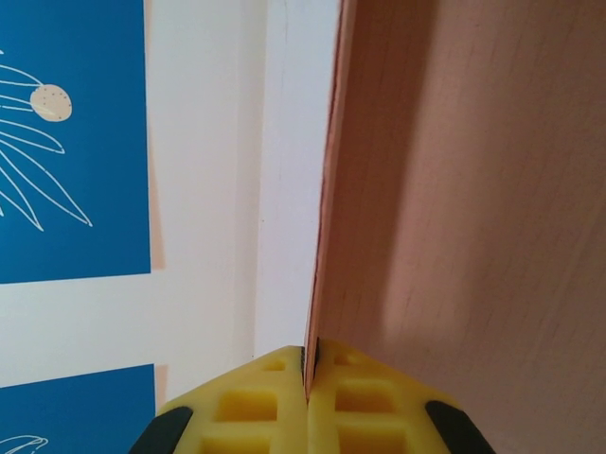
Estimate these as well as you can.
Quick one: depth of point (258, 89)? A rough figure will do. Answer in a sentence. In camera coordinates, point (258, 89) has a depth of 44 cm.
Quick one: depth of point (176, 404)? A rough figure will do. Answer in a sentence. In camera coordinates, point (176, 404) has a depth of 6 cm.
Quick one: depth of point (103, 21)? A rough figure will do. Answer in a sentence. In camera coordinates, point (103, 21) has a depth of 38 cm.
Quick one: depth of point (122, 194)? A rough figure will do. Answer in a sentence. In camera coordinates, point (122, 194) has a depth of 42 cm.
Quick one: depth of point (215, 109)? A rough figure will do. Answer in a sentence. In camera coordinates, point (215, 109) has a depth of 44 cm.
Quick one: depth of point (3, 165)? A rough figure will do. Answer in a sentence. In camera coordinates, point (3, 165) has a depth of 37 cm.
